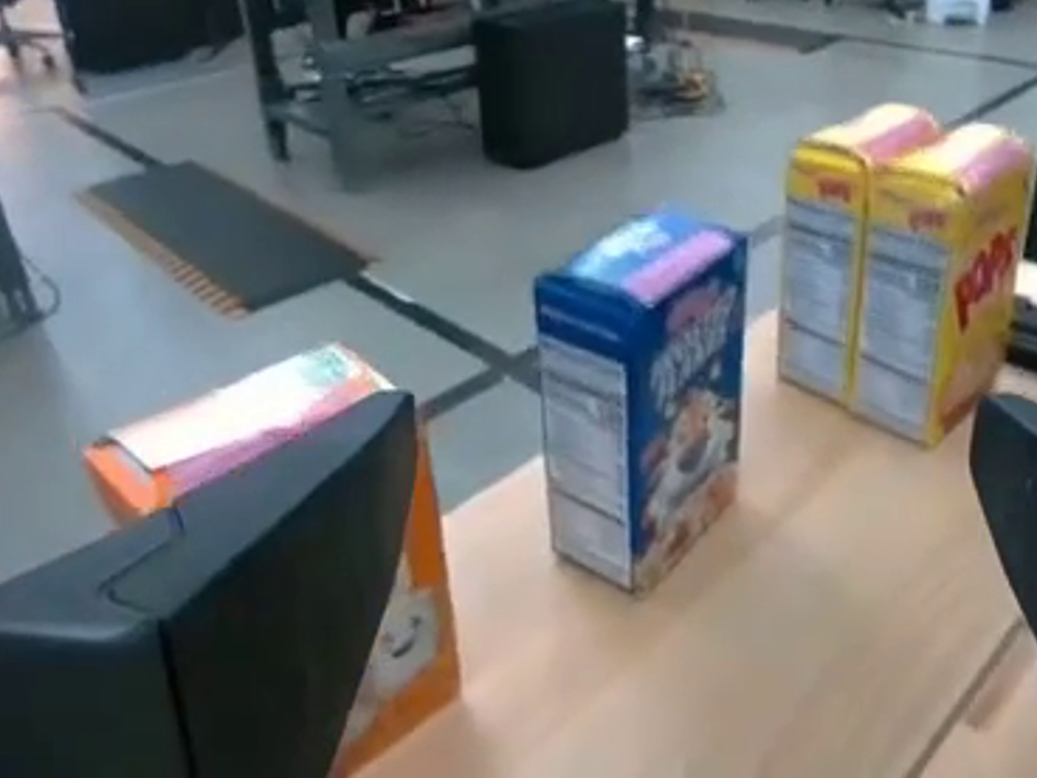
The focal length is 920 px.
Judging from the image, the yellow box seen at (x=951, y=195) is about 139 mm long.
The 3D distance between the orange box seen at (x=162, y=455) and the yellow box seen at (x=951, y=195) comes to 286 mm.
Of the yellow box seen at (x=951, y=195) and the blue cereal box seen at (x=638, y=308), the camera is farther from the yellow box.
Taking its longest dimension, the blue cereal box seen at (x=638, y=308) measures about 133 mm.
